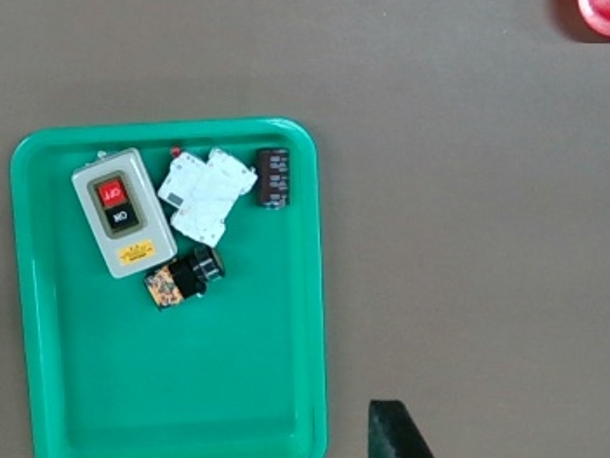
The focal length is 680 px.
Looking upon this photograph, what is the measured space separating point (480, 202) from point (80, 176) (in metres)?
0.360

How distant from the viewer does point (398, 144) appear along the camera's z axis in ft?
2.032

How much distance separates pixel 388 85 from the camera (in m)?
0.606

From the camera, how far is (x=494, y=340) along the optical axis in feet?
2.211

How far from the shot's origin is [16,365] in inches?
23.87

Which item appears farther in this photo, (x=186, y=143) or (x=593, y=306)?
(x=593, y=306)

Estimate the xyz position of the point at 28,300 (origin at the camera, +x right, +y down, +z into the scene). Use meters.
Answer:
(-0.241, 0.064, 0.571)

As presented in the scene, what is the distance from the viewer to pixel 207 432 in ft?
2.123

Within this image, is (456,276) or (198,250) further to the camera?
(456,276)

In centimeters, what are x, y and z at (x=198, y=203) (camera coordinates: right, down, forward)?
(-9.1, -2.2, 56.9)

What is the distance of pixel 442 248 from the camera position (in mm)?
646

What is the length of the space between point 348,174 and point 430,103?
0.097m

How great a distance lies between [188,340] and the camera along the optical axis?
0.626 meters

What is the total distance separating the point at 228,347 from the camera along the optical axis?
0.633 meters

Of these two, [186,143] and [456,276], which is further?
[456,276]

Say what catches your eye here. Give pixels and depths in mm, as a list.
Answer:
- grey switch box (119,212): 543 mm
- green tray (174,413): 639 mm

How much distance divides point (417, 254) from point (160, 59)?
0.294m

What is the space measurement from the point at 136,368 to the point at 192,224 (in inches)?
6.11
